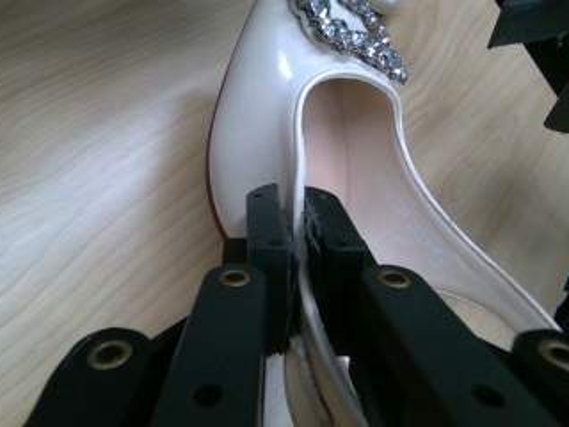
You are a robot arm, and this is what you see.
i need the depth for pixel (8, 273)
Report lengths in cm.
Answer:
About 12.9 cm.
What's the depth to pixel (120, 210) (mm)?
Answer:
Approximately 157 mm.
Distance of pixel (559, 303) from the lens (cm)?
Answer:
Maybe 32.4 cm.
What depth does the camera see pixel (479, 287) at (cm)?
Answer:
It's about 12.5 cm away.
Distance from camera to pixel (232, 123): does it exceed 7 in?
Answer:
No
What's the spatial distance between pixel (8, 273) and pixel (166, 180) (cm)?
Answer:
About 7.2 cm.
